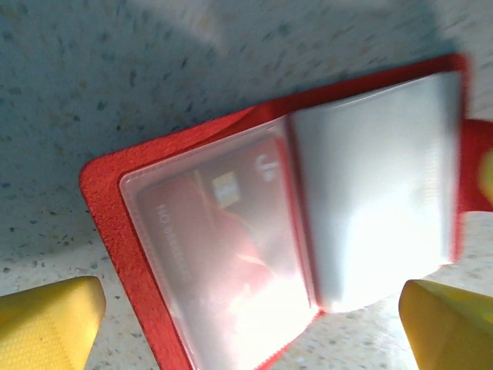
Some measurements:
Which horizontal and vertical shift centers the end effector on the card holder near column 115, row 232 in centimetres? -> The offset is 3.7 cm to the left and 2.4 cm up.
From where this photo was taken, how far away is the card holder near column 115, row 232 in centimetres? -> It's about 8.2 cm away.
